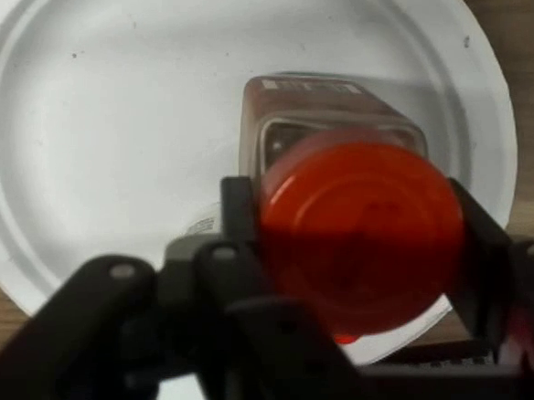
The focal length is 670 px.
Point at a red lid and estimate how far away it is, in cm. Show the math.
Position in the image: (360, 208)
Endpoints: (274, 163), (441, 294)
Apparent span = sqrt((441 - 274)**2 + (294 - 163)**2) = 212 px
Actual span ~ 4.5 cm
Distance from the camera = focal length * actual span / apparent span = 670 * 4.5 / 212 = 14.2 cm
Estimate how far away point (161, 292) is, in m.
0.12
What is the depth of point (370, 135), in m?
0.14
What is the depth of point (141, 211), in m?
0.28
